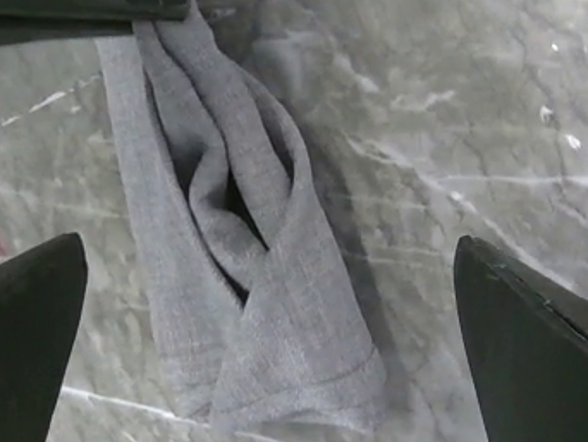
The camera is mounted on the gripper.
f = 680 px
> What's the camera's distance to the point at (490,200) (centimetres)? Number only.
20.5
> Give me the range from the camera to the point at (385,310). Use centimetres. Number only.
22.5
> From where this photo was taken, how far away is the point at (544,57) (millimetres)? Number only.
192
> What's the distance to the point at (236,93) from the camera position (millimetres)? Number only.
190
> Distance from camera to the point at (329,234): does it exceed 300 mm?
No.
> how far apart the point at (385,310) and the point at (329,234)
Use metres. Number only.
0.034
